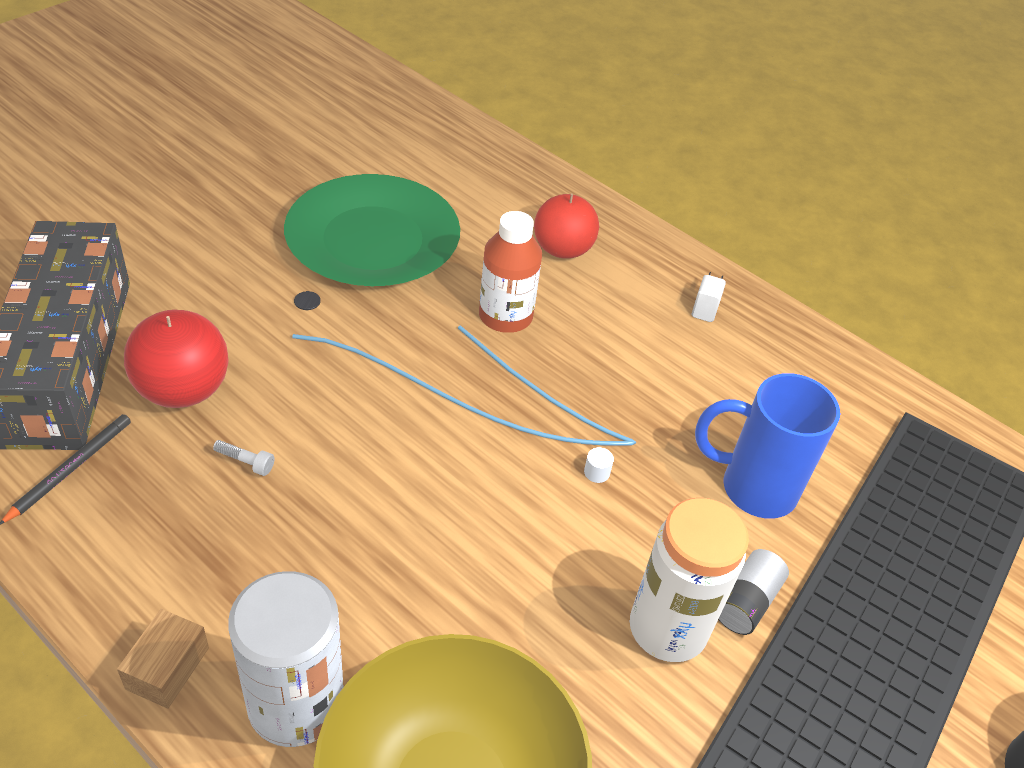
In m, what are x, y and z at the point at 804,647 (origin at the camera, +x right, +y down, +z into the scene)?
(0.217, 0.195, 0.766)

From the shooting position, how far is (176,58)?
4.098 feet

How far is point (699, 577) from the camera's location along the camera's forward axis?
68.1 centimetres

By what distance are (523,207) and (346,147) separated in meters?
0.216

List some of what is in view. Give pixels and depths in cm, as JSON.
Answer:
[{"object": "mug", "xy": [772, 449], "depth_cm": 80.5}, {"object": "bottle", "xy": [510, 275], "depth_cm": 93.0}]

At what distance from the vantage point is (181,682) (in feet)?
2.345

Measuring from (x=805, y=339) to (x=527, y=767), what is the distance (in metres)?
0.520

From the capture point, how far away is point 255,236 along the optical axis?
1044 mm

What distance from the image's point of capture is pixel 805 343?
3.317 feet

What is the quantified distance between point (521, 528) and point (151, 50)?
0.805 metres

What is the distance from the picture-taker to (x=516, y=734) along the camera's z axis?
70.8 centimetres

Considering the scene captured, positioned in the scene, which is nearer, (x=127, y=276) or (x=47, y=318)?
(x=47, y=318)

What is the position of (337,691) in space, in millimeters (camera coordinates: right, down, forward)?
(-115, 203, 683)

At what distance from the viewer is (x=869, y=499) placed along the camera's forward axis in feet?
2.844

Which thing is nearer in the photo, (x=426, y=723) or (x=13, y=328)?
(x=426, y=723)

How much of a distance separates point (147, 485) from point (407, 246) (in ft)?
1.190

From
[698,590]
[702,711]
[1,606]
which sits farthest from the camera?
[1,606]

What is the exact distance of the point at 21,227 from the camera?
102.2 centimetres
